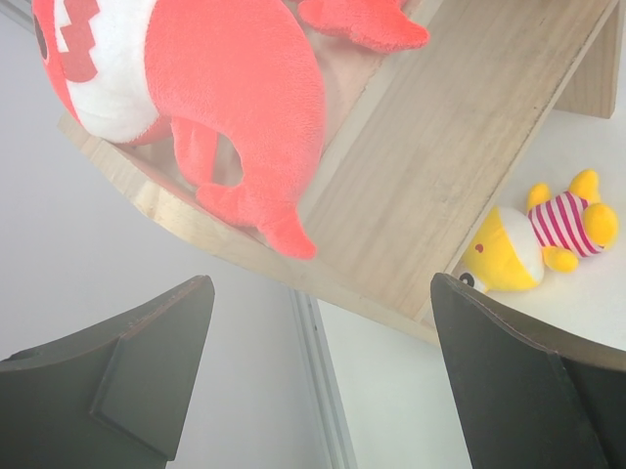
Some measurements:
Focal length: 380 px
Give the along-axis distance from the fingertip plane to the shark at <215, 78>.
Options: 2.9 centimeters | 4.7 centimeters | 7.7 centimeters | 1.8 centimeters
7.7 centimeters

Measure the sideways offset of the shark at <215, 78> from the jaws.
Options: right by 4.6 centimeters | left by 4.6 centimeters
left by 4.6 centimeters

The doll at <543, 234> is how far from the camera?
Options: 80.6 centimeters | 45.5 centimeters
45.5 centimeters

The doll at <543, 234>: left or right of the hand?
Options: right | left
right

